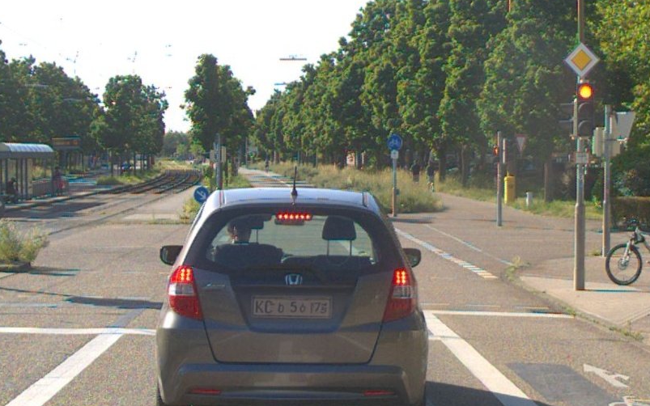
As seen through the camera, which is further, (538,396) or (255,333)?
(538,396)

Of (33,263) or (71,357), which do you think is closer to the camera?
(71,357)

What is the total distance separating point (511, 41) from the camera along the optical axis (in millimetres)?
58872

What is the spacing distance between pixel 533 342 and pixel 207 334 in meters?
6.65

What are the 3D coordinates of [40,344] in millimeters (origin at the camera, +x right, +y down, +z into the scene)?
(-2781, 1317, 12761)

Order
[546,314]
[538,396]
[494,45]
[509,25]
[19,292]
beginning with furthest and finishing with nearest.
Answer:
[509,25] > [494,45] > [19,292] > [546,314] > [538,396]

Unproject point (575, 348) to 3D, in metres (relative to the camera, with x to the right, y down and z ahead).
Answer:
(2.52, 1.41, 13.20)

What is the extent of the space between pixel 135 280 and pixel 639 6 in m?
45.4

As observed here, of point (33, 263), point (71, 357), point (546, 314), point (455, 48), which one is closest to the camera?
point (71, 357)

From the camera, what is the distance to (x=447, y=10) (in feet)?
262

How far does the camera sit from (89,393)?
971 centimetres

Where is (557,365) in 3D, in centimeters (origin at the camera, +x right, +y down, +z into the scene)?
(210, 141, 1180)

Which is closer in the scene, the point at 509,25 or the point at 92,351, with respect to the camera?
the point at 92,351

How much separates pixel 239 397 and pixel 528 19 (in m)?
49.6

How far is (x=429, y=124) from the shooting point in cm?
7789

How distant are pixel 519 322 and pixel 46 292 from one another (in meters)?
6.97

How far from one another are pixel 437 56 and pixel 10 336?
6640cm

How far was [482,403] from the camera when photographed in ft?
31.6

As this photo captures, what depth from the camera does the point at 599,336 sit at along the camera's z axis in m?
14.3

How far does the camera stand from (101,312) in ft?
52.5

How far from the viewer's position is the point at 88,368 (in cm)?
1109

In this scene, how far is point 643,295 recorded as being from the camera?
19297 millimetres

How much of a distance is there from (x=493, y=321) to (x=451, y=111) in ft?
174
